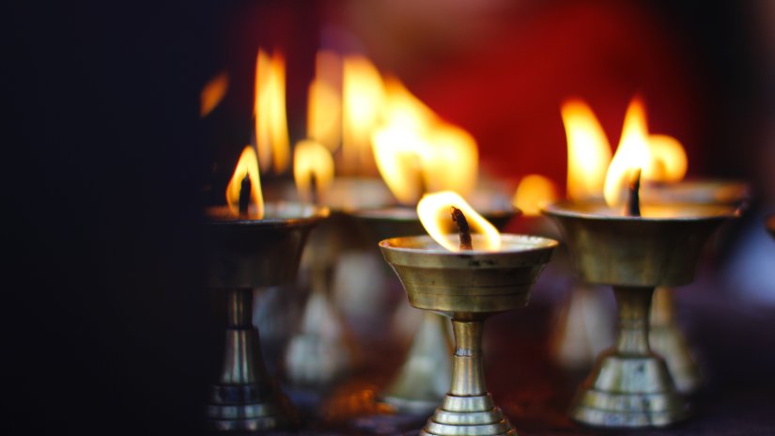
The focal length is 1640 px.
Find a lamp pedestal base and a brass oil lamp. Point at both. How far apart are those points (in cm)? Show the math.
Lamp pedestal base: at (630, 375), depth ≈ 51.7 cm
Brass oil lamp: at (242, 272), depth ≈ 49.7 cm
Offset in the image plane ≈ 12.5 cm
Depth offset = 51.7 - 49.7 = 2.0 cm
Distance = sqrt(offset in the image plane^2 + depth offset^2) = sqrt(12.5^2 + 2.0^2) = 12.7 cm
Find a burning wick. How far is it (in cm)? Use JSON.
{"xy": [634, 194], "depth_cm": 50.3}
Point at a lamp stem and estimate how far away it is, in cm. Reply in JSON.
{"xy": [240, 340], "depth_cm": 51.1}
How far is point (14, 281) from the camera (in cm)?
41.9
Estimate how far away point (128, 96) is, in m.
0.440
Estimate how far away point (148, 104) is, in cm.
44.5
